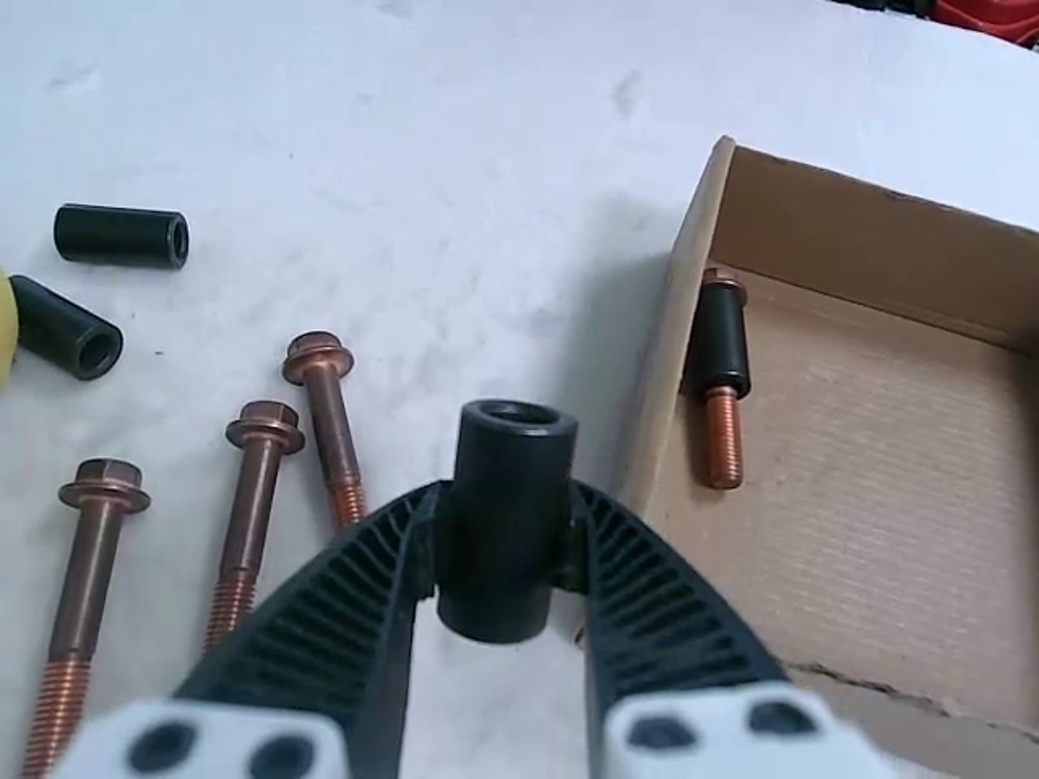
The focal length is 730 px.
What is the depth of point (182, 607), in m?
0.187
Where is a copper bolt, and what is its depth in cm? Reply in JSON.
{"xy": [106, 494], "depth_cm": 18.7}
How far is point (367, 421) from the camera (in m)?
0.222
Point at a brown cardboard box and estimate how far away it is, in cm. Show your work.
Position in the image: (874, 544)
Opposite edges: (828, 172), (828, 697)
Apparent span = 697 - 172 = 525 px
Actual span ≈ 15.2 cm
Distance from the camera = focal length * actual span / apparent span = 730 * 15.2 / 525 = 21.1 cm
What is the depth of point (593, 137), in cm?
30.6
